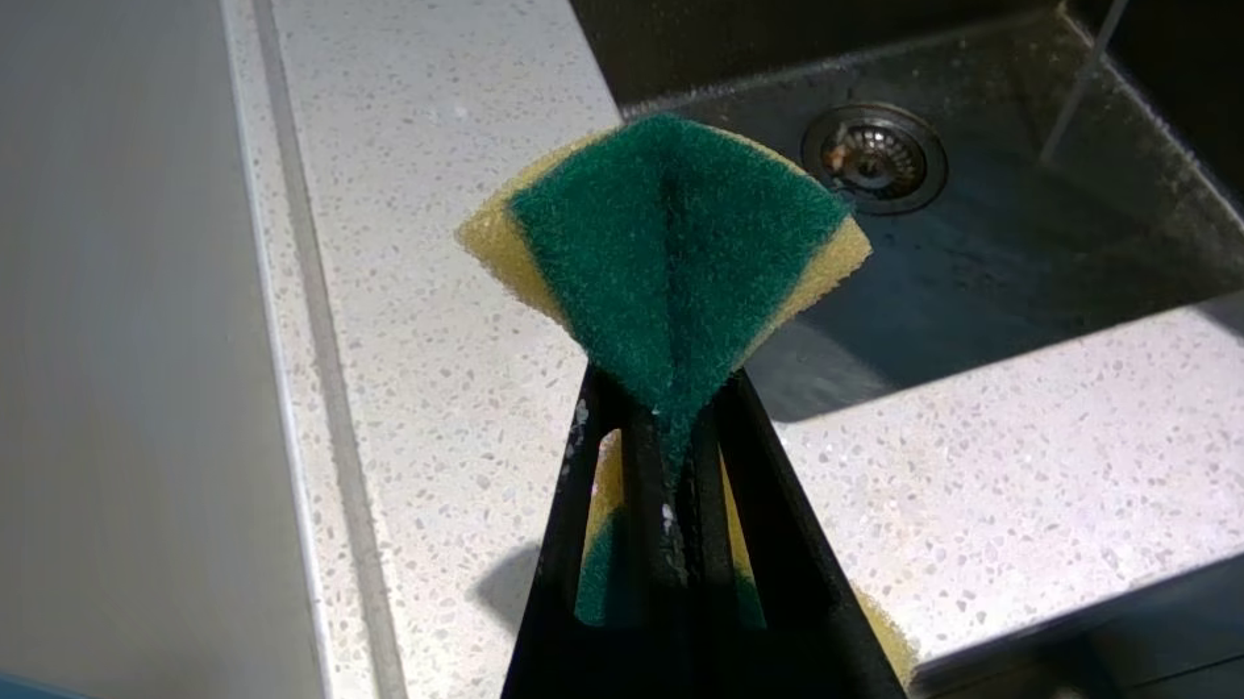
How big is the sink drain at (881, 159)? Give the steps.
Actual span ≈ 11.8 cm
Edge pixels: (803, 159), (945, 159)
Span in the image = 945 − 803 = 142 px
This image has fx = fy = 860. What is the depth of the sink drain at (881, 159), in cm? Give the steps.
Depth = focal length × actual span / span in the image = 860 × 11.8 / 142 = 71.5 cm
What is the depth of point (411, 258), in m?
0.38
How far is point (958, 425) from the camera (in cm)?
33.4
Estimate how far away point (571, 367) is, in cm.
34.9
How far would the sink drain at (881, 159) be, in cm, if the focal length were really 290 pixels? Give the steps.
Depth = focal length × actual span / span in the image = 290 × 11.8 / 142 = 24.1 cm
